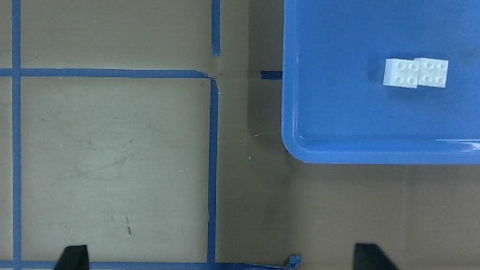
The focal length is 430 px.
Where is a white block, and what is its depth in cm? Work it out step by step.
Position in the image: (402, 73)
Edges: (385, 71), (417, 75)
Apparent size = √((417 - 385)² + (75 - 71)²) = 32 px
Actual size ≈ 3.7 cm
Distance = focal length × actual size / apparent size = 430 × 3.7 / 32 = 49.7 cm
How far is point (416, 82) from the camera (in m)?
0.50
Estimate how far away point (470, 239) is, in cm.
53.6
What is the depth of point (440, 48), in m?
0.52
